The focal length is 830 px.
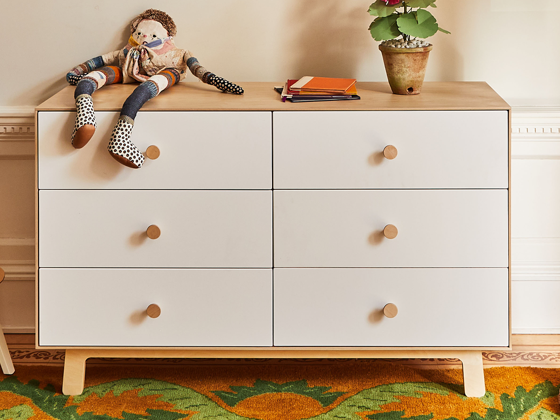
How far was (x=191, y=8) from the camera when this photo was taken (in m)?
2.56

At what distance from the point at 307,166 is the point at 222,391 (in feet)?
2.22

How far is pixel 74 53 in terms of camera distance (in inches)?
102

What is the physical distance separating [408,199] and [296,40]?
748mm

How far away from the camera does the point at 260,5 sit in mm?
2554

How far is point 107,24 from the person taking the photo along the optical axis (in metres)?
2.57

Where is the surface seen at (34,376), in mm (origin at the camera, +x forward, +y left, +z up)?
(2410, 699, -475)

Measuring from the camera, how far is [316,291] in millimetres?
2141

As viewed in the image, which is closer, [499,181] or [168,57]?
[499,181]

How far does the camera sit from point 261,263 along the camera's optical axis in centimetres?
214

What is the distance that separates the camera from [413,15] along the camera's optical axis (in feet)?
7.49

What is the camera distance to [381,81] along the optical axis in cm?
253

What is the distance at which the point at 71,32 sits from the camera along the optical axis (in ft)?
8.49

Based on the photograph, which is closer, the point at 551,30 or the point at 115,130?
the point at 115,130

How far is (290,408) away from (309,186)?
0.58 metres

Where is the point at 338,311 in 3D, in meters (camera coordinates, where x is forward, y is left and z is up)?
(2.15, -0.15, -0.26)

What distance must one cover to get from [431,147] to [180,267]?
0.71 metres

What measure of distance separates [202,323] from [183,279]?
0.13 metres

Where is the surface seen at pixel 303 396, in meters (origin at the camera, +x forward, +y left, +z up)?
(2.23, -0.06, -0.50)

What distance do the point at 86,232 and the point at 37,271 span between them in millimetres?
171
